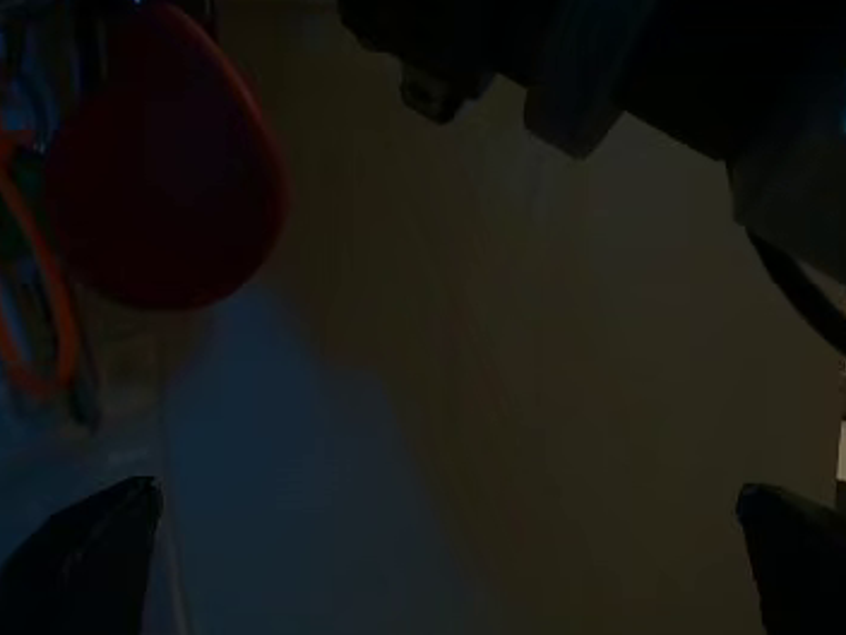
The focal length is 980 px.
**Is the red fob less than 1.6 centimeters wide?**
no

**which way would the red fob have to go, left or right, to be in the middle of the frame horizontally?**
right

